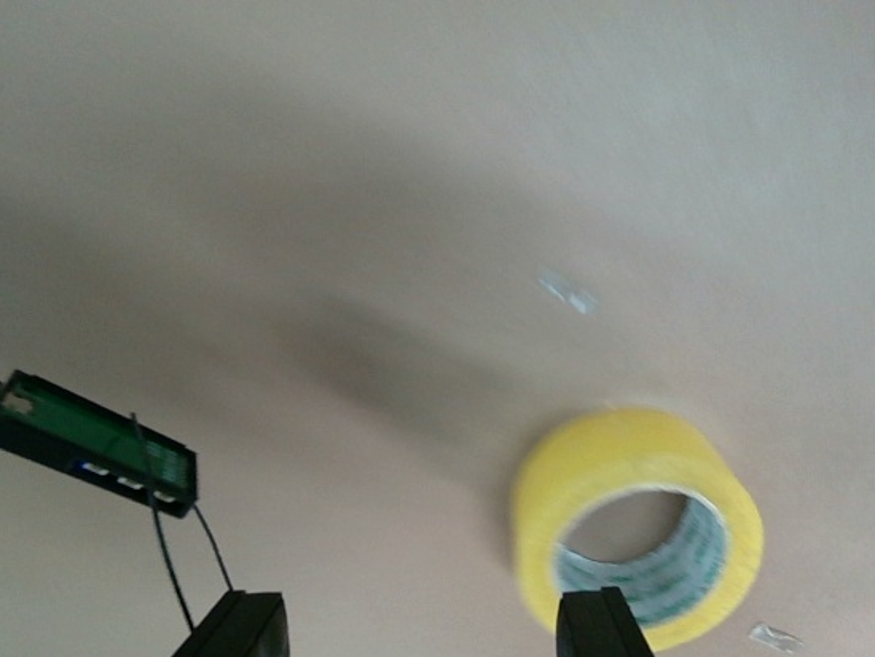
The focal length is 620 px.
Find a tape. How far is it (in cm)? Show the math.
Position in the image: (601, 458)
Endpoints: (513, 501), (761, 551)
Span in pixels = √((761 - 513)² + (551 - 501)²) = 253 px
Real span ≈ 12.1 cm
Depth = focal length · real span / span in pixels = 620 · 12.1 / 253 = 29.7 cm
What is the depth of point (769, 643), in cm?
35.8
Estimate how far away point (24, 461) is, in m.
0.319
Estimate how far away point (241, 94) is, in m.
0.250
